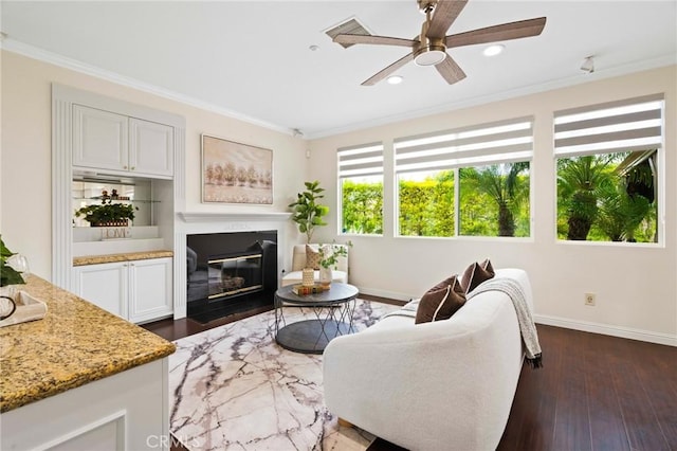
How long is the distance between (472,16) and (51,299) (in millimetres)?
3127

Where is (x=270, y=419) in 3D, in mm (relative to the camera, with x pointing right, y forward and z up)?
(-412, 1900, -1172)

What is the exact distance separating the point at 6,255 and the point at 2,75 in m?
2.58

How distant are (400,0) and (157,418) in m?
2.63

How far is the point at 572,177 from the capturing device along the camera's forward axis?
11.6 ft

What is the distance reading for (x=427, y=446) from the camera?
1.48m

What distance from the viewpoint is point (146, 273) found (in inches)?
140

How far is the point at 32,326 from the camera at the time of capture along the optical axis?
1.08 metres

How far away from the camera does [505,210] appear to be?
394 cm

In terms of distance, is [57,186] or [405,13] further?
[57,186]

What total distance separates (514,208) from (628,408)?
2.33 meters

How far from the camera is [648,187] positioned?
10.5ft

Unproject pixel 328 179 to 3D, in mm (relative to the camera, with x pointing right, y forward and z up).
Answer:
(-174, 5445, 796)

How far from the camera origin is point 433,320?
1723 mm

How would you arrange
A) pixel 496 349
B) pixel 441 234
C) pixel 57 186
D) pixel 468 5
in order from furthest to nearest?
pixel 441 234, pixel 57 186, pixel 468 5, pixel 496 349

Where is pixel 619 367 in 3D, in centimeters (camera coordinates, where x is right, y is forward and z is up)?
(229, 256, -116)

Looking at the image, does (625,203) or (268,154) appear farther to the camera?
(268,154)

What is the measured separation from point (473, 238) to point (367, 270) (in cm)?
165

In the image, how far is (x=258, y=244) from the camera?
486 centimetres

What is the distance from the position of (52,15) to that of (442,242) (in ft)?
14.5

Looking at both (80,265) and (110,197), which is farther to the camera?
(110,197)

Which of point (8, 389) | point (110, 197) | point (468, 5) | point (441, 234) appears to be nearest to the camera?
point (8, 389)

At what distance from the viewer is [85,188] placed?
11.2 feet
